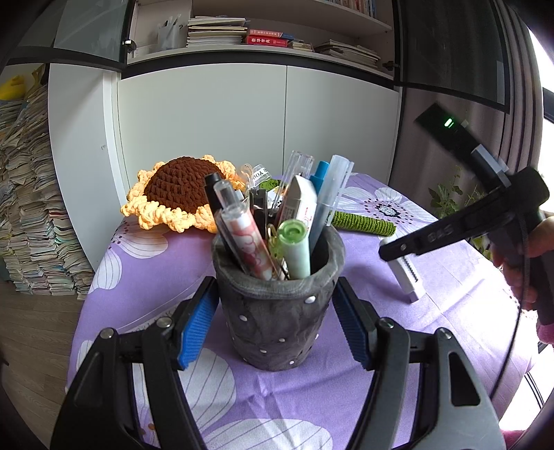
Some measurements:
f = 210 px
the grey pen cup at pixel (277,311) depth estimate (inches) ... 3.4
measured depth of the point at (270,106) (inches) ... 22.6
